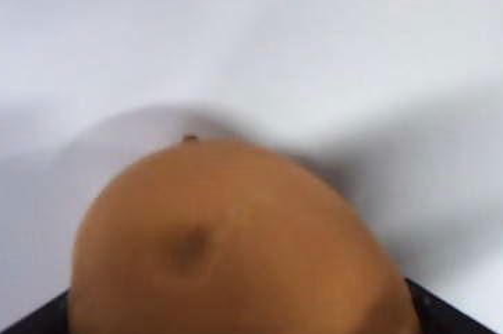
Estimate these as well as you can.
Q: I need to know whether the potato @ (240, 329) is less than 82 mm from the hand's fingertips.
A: Yes
